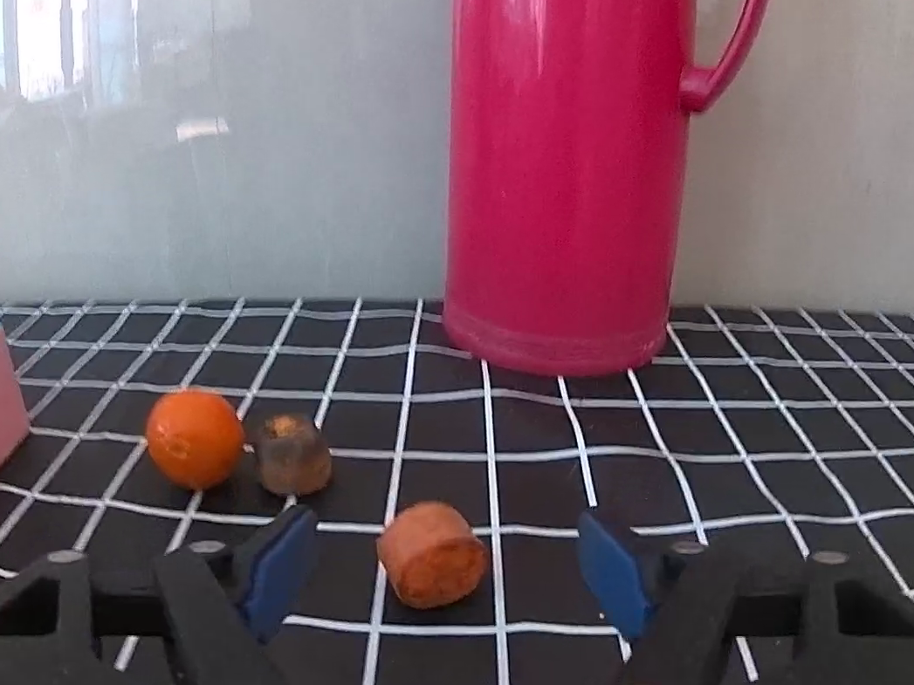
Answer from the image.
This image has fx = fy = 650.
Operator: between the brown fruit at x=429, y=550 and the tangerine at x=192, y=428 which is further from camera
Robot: tangerine
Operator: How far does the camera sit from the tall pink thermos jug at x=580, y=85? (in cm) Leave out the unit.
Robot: 28.0
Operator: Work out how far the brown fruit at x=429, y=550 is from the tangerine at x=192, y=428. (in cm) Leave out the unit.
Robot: 10.5
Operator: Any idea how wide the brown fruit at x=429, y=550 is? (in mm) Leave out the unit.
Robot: 29
